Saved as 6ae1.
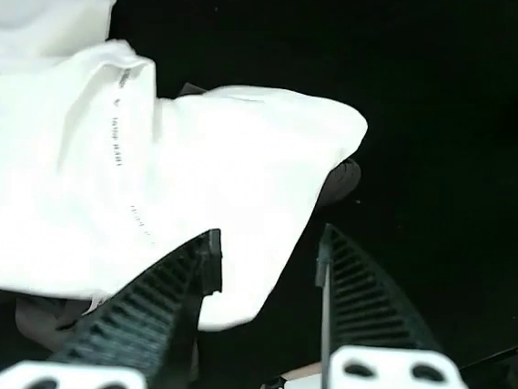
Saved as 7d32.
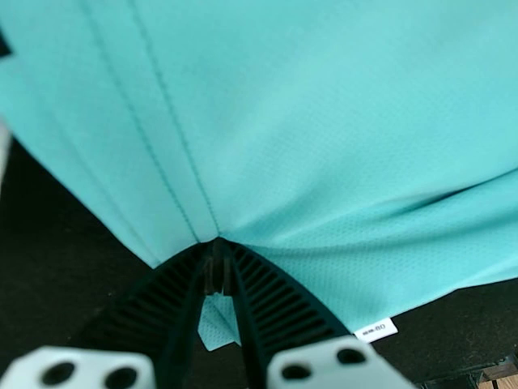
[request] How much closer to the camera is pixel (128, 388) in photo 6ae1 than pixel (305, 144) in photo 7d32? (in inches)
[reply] 1.4 inches
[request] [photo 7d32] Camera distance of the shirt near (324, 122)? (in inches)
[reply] 4.1 inches
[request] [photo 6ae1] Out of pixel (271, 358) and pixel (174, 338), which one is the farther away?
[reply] pixel (271, 358)
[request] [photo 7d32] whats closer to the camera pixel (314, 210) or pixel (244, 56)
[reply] pixel (244, 56)
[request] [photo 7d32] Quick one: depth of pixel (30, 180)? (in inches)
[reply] 4.1 inches
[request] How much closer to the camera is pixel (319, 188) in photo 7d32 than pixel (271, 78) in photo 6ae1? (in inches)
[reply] 7.1 inches
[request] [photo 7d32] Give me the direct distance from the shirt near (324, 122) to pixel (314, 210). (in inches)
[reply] 1.3 inches
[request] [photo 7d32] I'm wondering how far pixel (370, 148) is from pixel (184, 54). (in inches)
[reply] 2.4 inches
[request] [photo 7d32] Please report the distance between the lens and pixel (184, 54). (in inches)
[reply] 3.4 inches
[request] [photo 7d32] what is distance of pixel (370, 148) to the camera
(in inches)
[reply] 4.5 inches
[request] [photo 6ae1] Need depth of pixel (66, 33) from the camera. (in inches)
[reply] 11.5 inches
